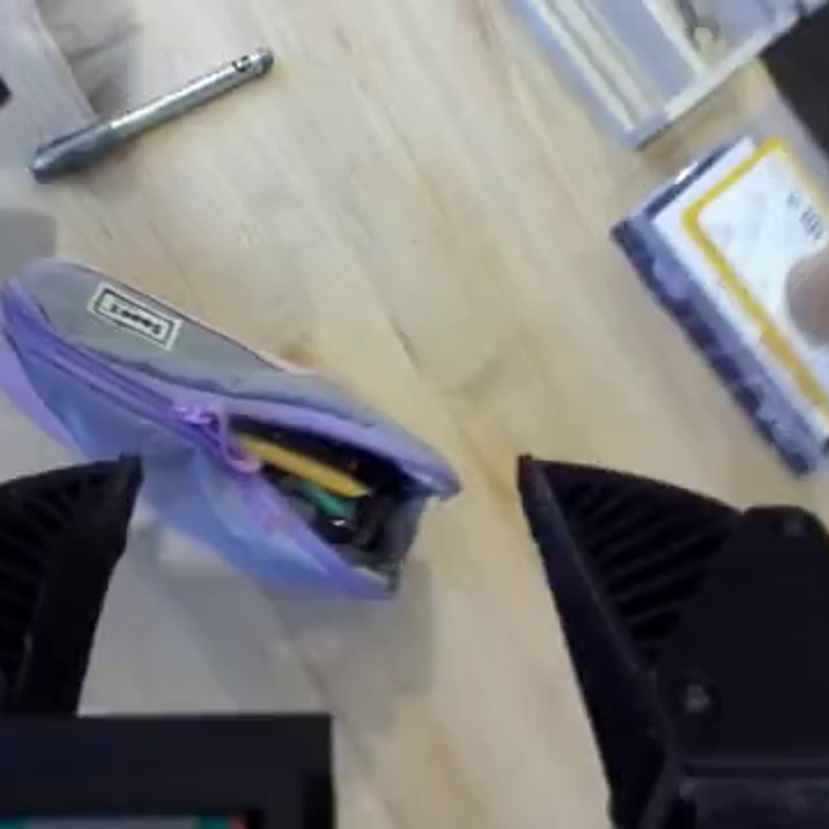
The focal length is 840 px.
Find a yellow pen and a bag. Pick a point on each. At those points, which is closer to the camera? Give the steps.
Yellow pen: pixel (272, 452), depth ≈ 36.9 cm
Bag: pixel (123, 376), depth ≈ 33.1 cm
Compare the depths: 33.1 < 36.9
Closer to the camera: bag
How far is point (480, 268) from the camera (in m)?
0.48
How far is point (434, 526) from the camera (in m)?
0.45
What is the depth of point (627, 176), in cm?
51.2
